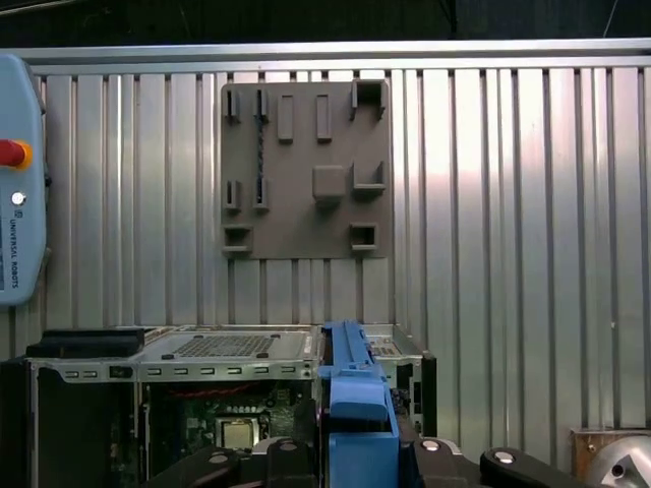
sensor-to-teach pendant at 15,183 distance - 45.6 centimeters.
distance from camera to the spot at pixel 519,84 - 49.5 centimeters.
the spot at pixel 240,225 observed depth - 45.4 centimeters.
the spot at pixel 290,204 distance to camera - 48.9 centimeters.
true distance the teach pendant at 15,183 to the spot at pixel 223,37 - 103.3 centimeters.
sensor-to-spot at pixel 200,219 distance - 49.7 centimeters.
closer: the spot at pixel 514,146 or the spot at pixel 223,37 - The spot at pixel 514,146.
